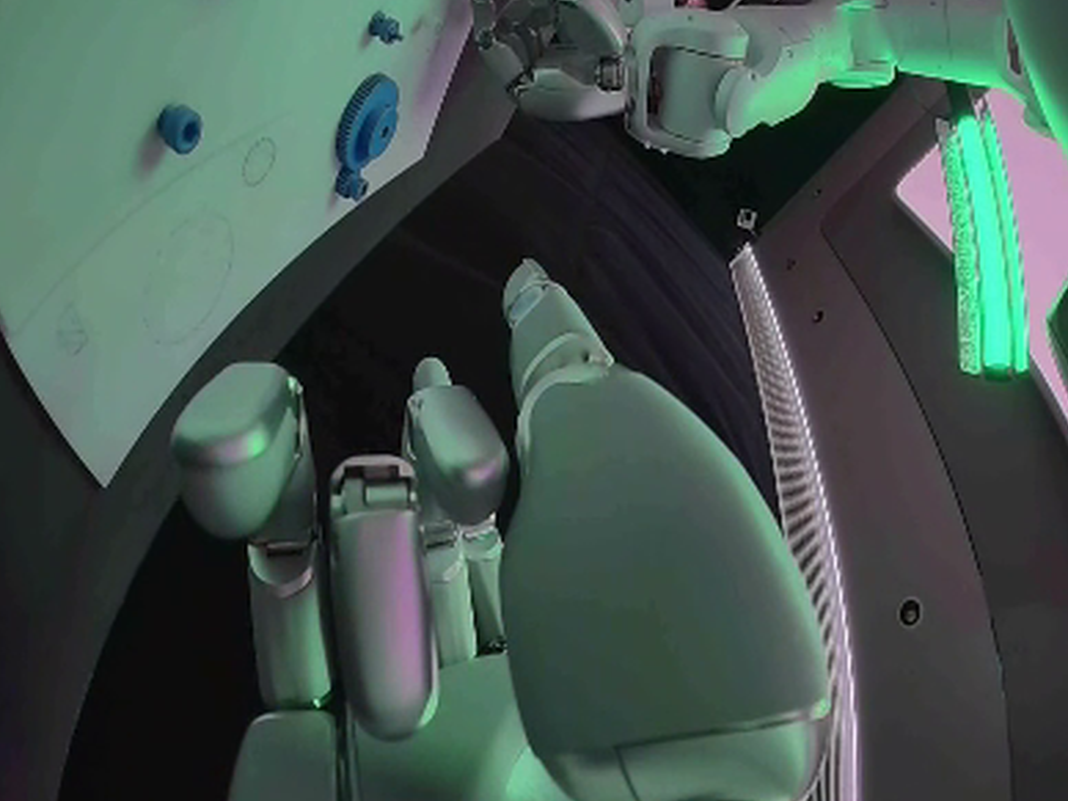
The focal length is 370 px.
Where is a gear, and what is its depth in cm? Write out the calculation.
Position in the image: (367, 116)
Endpoints: (346, 169), (390, 80)
Apparent span = √((390 − 346)² + (169 − 80)²) = 99 px
True span ≈ 6.0 cm
Depth = focal length × true span ÷ apparent span = 370 × 6.0 ÷ 99 = 22.4 cm
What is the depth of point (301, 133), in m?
0.168
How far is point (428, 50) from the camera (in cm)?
23.9
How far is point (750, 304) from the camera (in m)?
2.418
